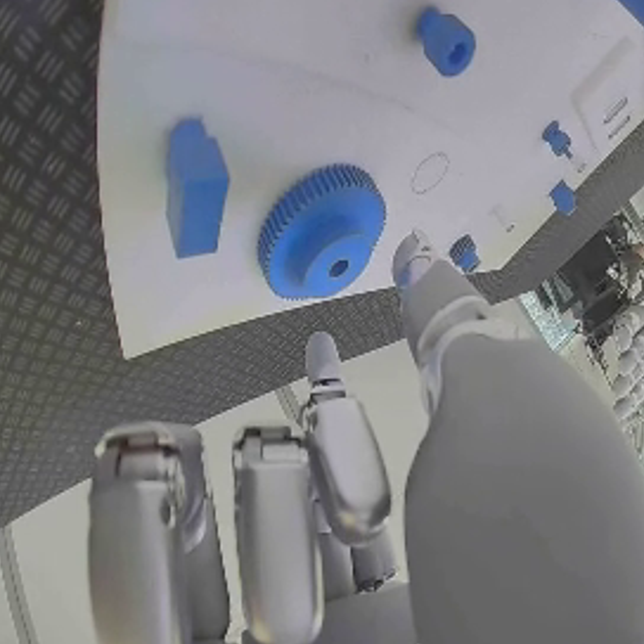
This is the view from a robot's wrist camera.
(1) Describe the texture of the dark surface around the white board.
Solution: Raised crosshatched tread pattern
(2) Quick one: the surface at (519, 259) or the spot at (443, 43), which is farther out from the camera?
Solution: the surface at (519, 259)
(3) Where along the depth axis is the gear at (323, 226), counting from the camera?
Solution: roughly 0.134 m
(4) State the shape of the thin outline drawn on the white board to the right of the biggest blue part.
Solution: The outline is an oval.
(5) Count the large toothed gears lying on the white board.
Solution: There is one large gear on the board.
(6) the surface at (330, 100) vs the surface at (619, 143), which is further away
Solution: the surface at (619, 143)
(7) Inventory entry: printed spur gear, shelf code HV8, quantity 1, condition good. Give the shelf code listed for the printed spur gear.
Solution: HV8
